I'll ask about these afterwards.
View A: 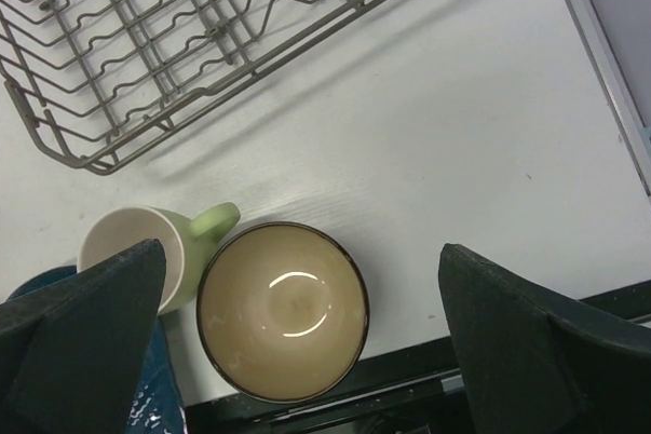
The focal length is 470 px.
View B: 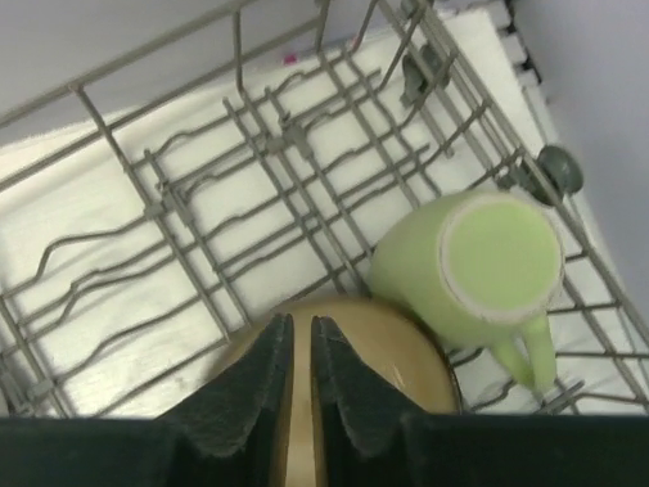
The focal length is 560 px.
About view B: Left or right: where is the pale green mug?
right
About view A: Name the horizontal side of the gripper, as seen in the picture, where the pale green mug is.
left
